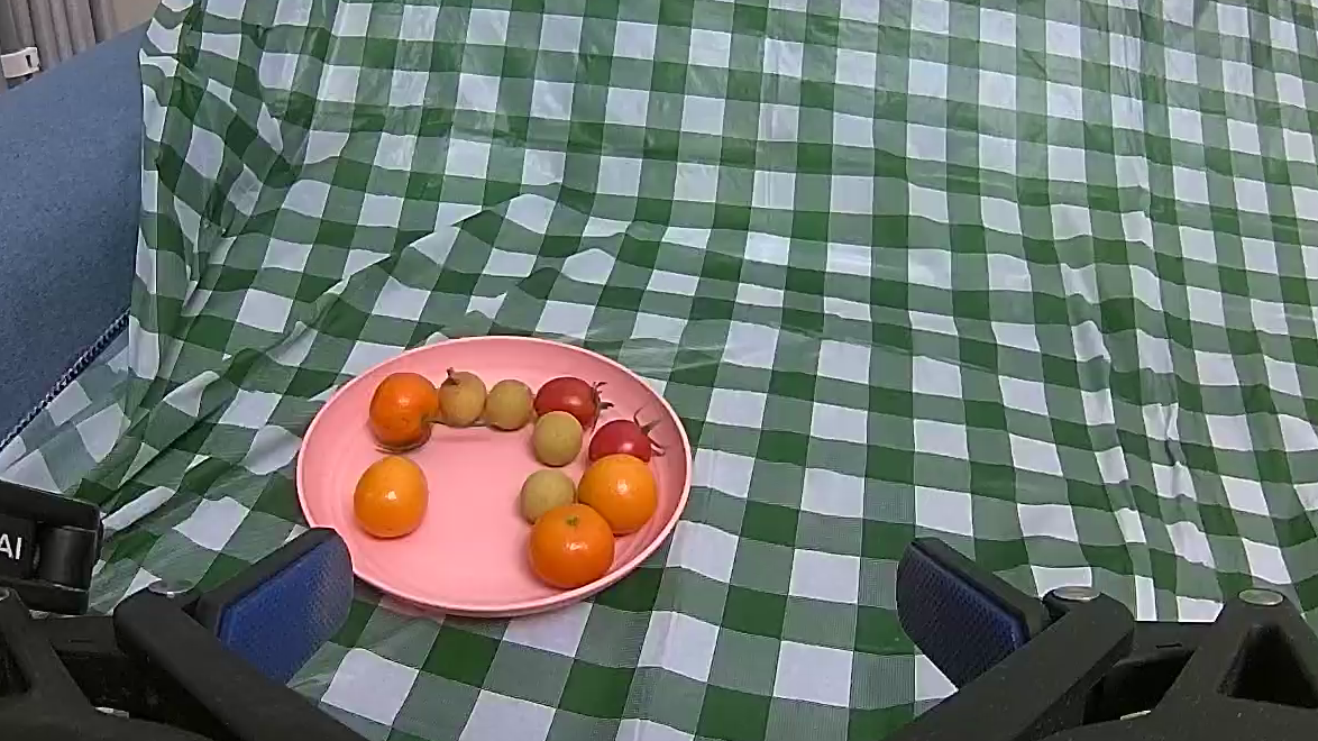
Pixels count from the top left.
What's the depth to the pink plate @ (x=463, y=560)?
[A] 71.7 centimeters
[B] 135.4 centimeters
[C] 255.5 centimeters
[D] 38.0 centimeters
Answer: D
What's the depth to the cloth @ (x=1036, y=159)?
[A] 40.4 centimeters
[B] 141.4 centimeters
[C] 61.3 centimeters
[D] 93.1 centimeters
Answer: C
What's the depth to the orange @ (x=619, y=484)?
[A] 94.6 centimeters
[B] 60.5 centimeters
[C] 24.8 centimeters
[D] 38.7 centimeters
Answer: D
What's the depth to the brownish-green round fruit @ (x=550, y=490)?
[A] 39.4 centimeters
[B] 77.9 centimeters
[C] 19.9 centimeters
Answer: A
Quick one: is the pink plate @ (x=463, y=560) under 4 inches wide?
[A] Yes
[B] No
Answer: B
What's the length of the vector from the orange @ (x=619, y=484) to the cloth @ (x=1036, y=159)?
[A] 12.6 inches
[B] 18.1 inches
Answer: B
